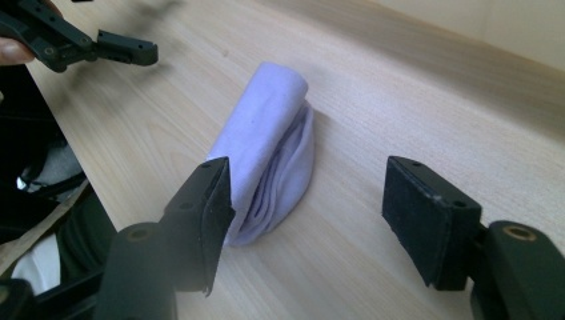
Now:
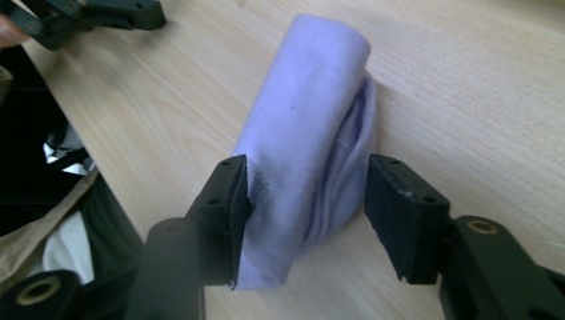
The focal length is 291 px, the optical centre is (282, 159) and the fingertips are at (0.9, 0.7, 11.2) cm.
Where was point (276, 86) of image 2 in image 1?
[243, 108]
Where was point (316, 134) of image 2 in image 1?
[267, 140]
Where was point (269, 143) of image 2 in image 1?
[234, 147]
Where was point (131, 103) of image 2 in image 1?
[127, 125]
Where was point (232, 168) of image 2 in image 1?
[211, 171]
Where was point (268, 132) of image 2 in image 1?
[234, 139]
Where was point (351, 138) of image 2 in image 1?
[293, 145]
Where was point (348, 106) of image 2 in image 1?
[290, 120]
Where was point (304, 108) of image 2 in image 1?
[260, 121]
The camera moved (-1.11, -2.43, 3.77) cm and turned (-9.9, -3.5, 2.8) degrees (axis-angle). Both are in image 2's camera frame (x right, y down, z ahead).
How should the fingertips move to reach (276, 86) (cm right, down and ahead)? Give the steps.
Match in image 1: (243, 108)
Lens distortion: small
Corrected for the turn = (243, 108) rotated by (9.9, 3.5, -2.8) degrees = (256, 56)
Disparity in y = 56 - 86 = -30 px
Pixels from centre = 56 - 159 = -103 px
Depth = (focal length · move down - pixels from centre · move ahead) / disparity = (291 · (-2.43) - (-103) · 3.77) / (-30) = (-707.13 - (-388.31)) / (-30) = -318.82 / (-30) = 10.6 cm
Right of the camera = (x - centre x) · depth / focal length = (276 - 282) · 10.6 / 291 = -0.2 cm
Down from the camera = (y - centre y) · depth / focal length = (86 - 159) · 10.6 / 291 = -2.7 cm
From the fingertips = (right, down, depth) - fingertips = (-0.2, -2.7, 10.6) - (0.9, 0.7, 11.2) = (-1.1, -3.4, -0.6) cm
If I closed now, would that point be between the fingertips? no
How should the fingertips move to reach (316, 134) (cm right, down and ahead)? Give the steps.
Match in image 1: (267, 140)
Lens distortion: small
Corrected for the turn = (267, 140) rotated by (9.9, 3.5, -2.8) degrees = (282, 89)
Disparity in y = 89 - 134 = -45 px
Pixels from centre = 89 - 159 = -70 px
Depth = (focal length · move down - pixels from centre · move ahead) / disparity = (291 · (-2.43) - (-70) · 3.77) / (-45) = (-707.13 - (-263.9)) / (-45) = -443.23 / (-45) = 9.8 cm
Right of the camera = (x - centre x) · depth / focal length = (316 - 282) · 9.8 / 291 = 1.1 cm
Down from the camera = (y - centre y) · depth / focal length = (134 - 159) · 9.8 / 291 = -0.8 cm
From the fingertips = (right, down, depth) - fingertips = (1.1, -0.8, 9.8) - (0.9, 0.7, 11.2) = (0.2, -1.5, -1.4) cm
If I closed now, would that point be between the fingertips? no
